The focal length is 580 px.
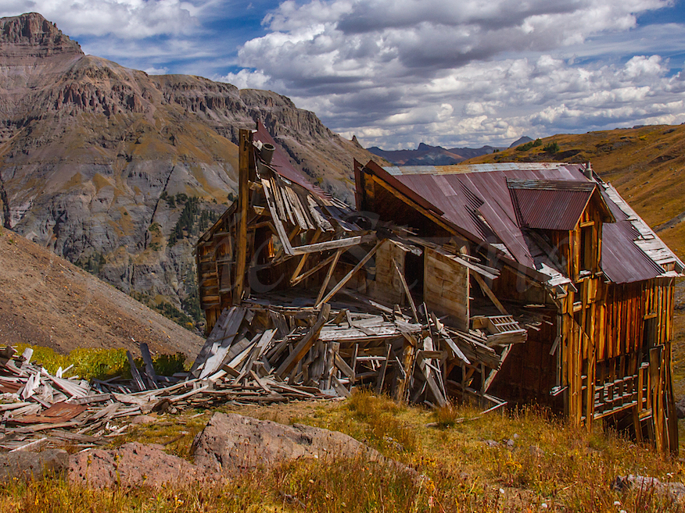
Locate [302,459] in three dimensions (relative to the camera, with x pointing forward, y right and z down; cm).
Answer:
(669, -48, 231)

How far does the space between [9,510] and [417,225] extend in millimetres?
12617

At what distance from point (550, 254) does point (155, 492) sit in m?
12.7

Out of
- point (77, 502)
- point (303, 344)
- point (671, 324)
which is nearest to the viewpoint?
point (77, 502)

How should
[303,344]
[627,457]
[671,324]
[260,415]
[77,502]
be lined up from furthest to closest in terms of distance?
[671,324] → [303,344] → [260,415] → [627,457] → [77,502]

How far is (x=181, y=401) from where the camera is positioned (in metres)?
10.7

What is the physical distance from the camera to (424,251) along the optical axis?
14.4m

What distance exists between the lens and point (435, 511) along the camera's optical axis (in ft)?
17.9

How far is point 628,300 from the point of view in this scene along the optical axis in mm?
17461

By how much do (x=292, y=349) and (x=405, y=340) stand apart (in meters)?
2.56

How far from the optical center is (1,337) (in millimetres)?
20194

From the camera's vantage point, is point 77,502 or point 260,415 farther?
point 260,415

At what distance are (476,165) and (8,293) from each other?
20.1m

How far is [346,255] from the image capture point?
1557 centimetres

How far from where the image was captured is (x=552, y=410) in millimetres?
15007

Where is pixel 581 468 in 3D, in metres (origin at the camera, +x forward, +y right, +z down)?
(7.28, 2.73, 2.46)

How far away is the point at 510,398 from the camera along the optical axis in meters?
15.5

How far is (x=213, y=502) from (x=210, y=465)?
1455mm

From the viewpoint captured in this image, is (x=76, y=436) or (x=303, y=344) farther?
(x=303, y=344)

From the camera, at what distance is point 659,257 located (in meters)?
18.6

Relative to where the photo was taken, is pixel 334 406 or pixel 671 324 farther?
pixel 671 324

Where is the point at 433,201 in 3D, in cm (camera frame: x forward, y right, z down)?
(1549, 230, -146)

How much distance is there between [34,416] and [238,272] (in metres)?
7.14
